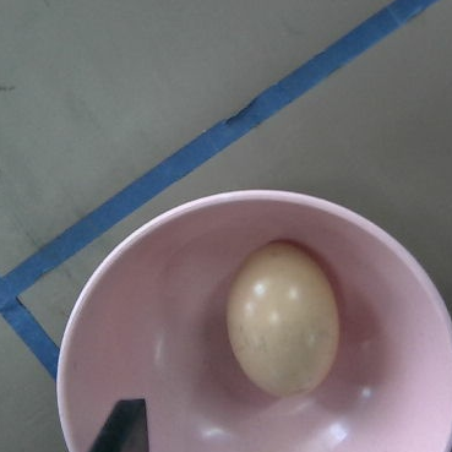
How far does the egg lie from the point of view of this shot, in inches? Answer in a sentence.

The range from the camera to the egg is 8.2 in.

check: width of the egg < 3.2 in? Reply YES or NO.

YES

